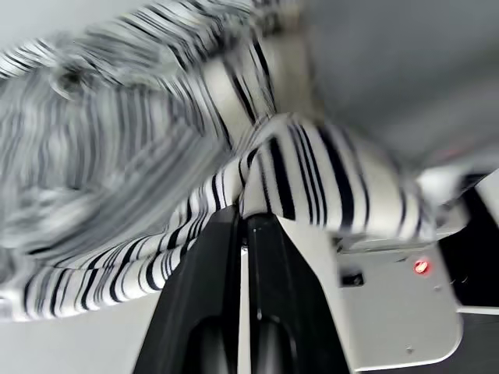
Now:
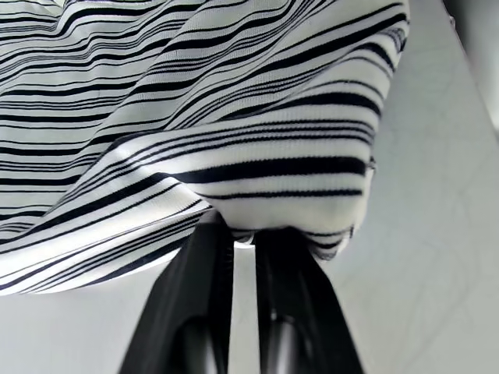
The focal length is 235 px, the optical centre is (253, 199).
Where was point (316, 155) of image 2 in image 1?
moved
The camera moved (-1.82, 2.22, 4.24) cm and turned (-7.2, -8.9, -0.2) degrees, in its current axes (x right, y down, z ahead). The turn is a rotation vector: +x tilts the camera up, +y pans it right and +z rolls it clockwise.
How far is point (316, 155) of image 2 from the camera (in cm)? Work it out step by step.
In image 1: it moved, so can't triangulate
Depth ≈ 6.9 cm
